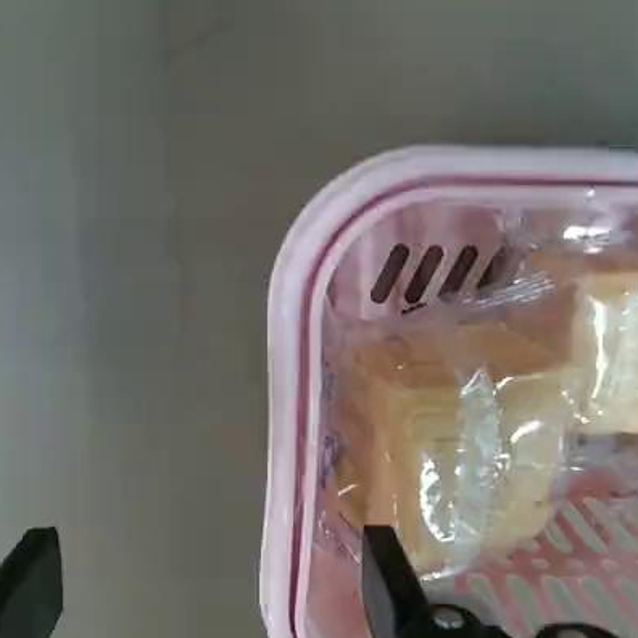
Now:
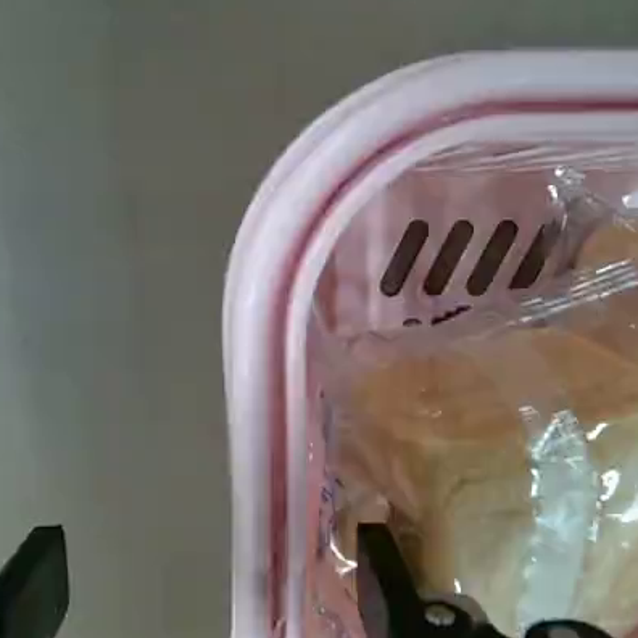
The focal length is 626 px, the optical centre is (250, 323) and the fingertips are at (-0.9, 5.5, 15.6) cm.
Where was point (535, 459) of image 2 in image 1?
[464, 400]
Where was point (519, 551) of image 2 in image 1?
[453, 466]
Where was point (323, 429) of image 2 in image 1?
[327, 390]
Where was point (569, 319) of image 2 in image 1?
[497, 313]
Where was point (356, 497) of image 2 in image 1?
[349, 439]
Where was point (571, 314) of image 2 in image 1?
[499, 309]
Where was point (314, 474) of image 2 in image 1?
[322, 426]
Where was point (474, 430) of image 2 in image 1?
[428, 384]
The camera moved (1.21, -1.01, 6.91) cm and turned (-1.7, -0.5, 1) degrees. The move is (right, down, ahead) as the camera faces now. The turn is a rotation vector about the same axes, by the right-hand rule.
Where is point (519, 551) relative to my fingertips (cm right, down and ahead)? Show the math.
In image 1: (453, 466)
Lens distortion: small
With the camera's turn undone = (453, 466) rotated by (1.7, 0.5, -1) degrees = (460, 443)
Disparity in y = 443 - 551 = -108 px
Pixels from centre = 443 - 323 = 120 px
Depth = (focal length × move down - pixels from centre × move ahead) / disparity = (626 × (-1.01) - 120 × 6.91) / (-108) = (-632.26 - 829.2) / (-108) = -1461.46 / (-108) = 13.5 cm
Right of the camera = (x - centre x) × depth / focal length = (519 - 250) × 13.5 / 626 = 5.8 cm
Down from the camera = (y - centre y) × depth / focal length = (551 - 323) × 13.5 / 626 = 4.9 cm
Offset = (right, down, depth) - fingertips = (5.8, 4.9, 13.5) - (-0.9, 5.5, 15.6) = (6.7, -0.6, -2.1) cm
Between the fingers? no
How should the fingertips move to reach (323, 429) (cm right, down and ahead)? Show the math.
In image 1: (327, 390)
Lens distortion: small
With the camera's turn undone = (327, 390) rotated by (1.7, 0.5, -1) degrees = (333, 370)
Disparity in y = 370 - 429 = -59 px
Pixels from centre = 370 - 323 = 47 px
Depth = (focal length × move down - pixels from centre × move ahead) / disparity = (626 × (-1.01) - 47 × 6.91) / (-59) = (-632.26 - 324.77) / (-59) = -957.03 / (-59) = 16.2 cm
Right of the camera = (x - centre x) × depth / focal length = (323 - 250) × 16.2 / 626 = 1.9 cm
Down from the camera = (y - centre y) × depth / focal length = (429 - 323) × 16.2 / 626 = 2.7 cm
Offset = (right, down, depth) - fingertips = (1.9, 2.7, 16.2) - (-0.9, 5.5, 15.6) = (2.8, -2.8, 0.6) cm
Between the fingers? no
